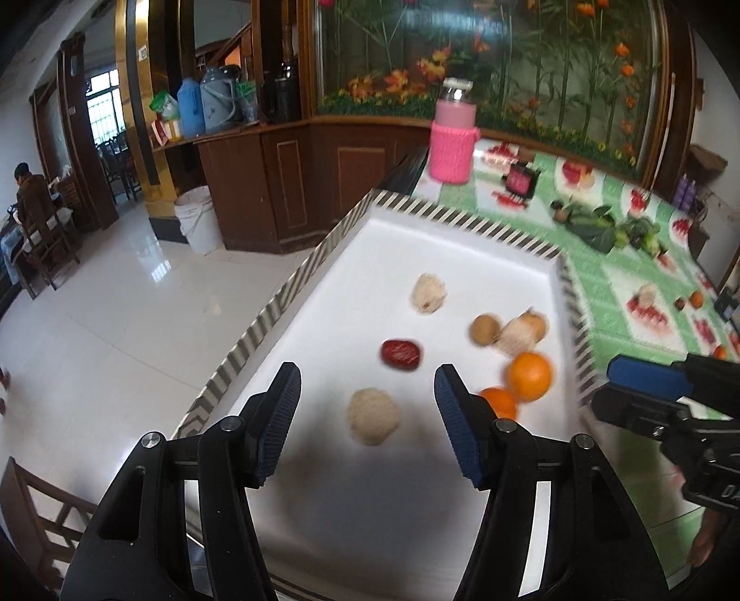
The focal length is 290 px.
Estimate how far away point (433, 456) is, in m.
0.146
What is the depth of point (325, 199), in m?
1.453
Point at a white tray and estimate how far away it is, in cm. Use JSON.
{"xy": [463, 245], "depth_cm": 29.0}
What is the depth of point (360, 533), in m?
0.113
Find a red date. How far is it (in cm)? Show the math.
Position in the image: (400, 354)
Edges: (380, 353), (422, 357)
Apparent size = sqrt((422 - 380)^2 + (357 - 353)^2) = 42 px
True size: about 2.7 cm
Depth = focal length * true size / apparent size = 290 * 2.7 / 42 = 18.6 cm
